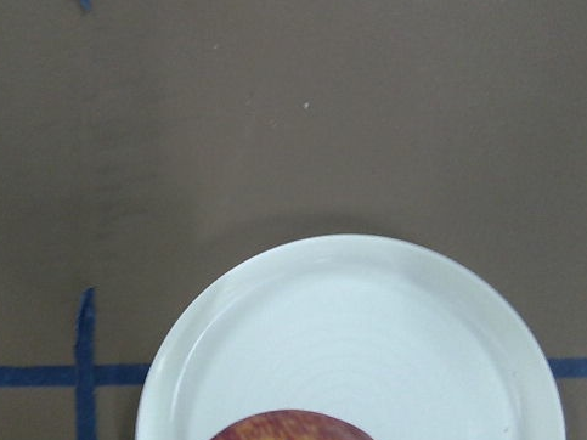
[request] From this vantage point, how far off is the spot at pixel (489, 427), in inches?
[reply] 10.3
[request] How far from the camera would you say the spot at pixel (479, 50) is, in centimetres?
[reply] 27.1
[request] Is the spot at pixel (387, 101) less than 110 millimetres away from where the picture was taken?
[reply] no
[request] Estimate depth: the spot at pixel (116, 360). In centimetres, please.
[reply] 24.8
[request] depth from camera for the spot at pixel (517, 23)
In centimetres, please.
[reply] 27.5
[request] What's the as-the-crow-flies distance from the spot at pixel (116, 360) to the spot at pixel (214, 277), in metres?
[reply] 0.058
